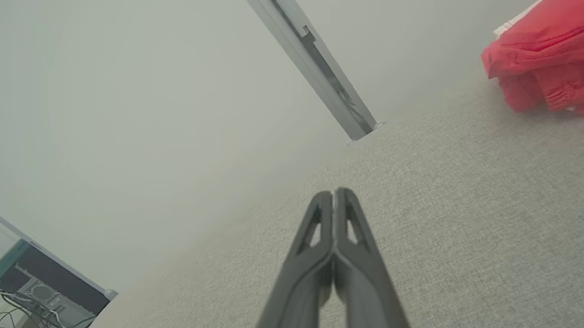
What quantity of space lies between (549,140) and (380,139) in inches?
7.94

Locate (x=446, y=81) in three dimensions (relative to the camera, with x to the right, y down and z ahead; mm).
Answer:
(326, -175, 705)

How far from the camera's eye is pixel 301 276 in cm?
7.4

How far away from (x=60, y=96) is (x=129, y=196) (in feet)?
0.963

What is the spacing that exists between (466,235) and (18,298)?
1.995 m

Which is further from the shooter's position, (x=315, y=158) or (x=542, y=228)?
(x=315, y=158)

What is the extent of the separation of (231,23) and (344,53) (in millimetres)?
235

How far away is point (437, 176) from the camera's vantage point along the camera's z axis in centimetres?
28.4

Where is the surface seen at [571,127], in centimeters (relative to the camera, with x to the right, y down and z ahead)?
(20.3, -2.7, 22.9)

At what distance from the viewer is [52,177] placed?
97.7 centimetres

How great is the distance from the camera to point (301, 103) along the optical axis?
0.781 meters

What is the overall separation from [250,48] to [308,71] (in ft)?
0.419

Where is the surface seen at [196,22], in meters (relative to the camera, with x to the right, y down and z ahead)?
(-0.191, -0.286, 0.726)

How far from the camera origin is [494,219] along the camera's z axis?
21.4cm

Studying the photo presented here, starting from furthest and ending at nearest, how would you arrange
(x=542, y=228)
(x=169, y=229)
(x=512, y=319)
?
(x=169, y=229)
(x=542, y=228)
(x=512, y=319)

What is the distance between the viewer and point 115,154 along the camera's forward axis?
36.00 inches

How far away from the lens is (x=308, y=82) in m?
0.754

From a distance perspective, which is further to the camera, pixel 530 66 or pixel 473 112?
pixel 473 112

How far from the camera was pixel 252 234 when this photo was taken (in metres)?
0.443

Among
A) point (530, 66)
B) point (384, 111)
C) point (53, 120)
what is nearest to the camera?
point (530, 66)

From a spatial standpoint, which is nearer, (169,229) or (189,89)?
(189,89)

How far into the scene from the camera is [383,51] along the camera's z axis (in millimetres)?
701

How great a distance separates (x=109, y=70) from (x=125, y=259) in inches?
23.45
